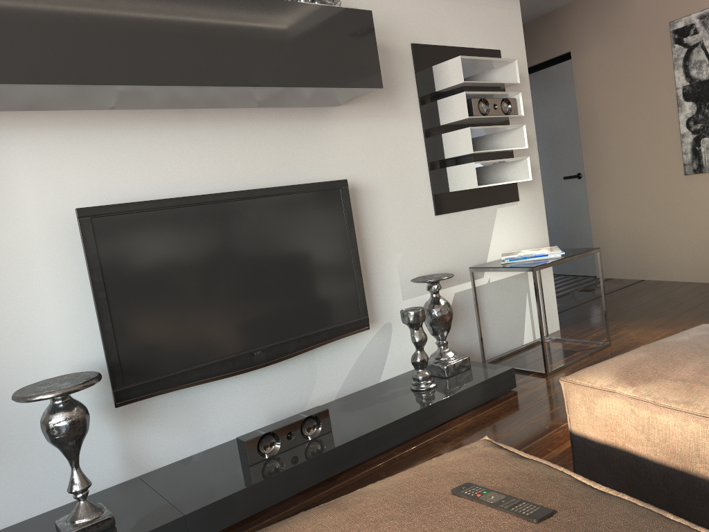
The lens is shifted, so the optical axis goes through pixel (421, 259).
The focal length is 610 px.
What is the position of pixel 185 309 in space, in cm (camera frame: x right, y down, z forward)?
(-88, 18, 226)

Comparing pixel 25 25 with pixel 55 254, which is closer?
pixel 25 25

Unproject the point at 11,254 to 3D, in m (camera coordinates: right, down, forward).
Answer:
(-1.36, -0.02, 2.02)

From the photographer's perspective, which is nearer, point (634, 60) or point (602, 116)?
point (634, 60)

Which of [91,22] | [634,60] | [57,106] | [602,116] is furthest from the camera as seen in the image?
[602,116]

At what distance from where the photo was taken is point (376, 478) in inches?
87.1

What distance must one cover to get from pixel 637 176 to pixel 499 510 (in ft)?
15.0

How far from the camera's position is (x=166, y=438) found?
2335 mm

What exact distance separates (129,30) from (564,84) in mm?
4511

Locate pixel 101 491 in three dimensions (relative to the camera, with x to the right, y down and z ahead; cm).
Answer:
(-114, 83, 217)

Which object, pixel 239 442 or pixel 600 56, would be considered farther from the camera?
pixel 600 56

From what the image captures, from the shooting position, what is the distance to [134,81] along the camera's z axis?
75.6 inches

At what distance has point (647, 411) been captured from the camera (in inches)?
62.3

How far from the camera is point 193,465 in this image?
2287 mm

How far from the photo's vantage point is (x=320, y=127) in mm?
2812

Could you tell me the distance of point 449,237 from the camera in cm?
334

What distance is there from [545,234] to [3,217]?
114 inches

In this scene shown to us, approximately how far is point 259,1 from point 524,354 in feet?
7.59

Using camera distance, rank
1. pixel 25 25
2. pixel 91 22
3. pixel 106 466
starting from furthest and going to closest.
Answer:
pixel 106 466 > pixel 91 22 > pixel 25 25

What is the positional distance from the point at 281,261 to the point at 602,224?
3793 millimetres

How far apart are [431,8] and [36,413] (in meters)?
2.62

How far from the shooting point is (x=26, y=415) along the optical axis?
2039mm

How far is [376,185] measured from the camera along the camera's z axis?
3.02m
